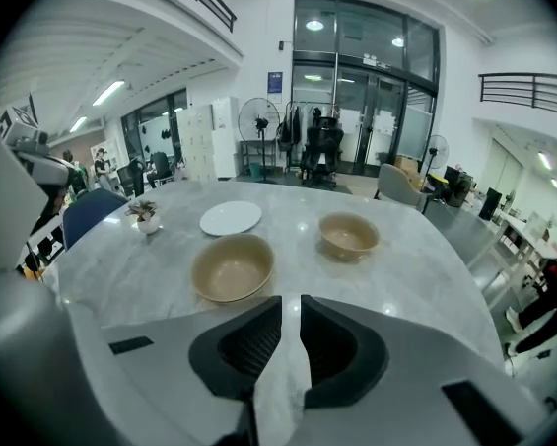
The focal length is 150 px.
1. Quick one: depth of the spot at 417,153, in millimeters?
2564 millimeters.
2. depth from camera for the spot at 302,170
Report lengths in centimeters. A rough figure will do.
278 centimeters.
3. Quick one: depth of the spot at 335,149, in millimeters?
1970 millimeters.
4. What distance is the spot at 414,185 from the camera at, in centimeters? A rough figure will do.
232 centimeters.
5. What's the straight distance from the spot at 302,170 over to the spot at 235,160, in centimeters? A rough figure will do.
140 centimeters.
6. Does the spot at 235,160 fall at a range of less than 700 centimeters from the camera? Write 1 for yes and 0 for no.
1
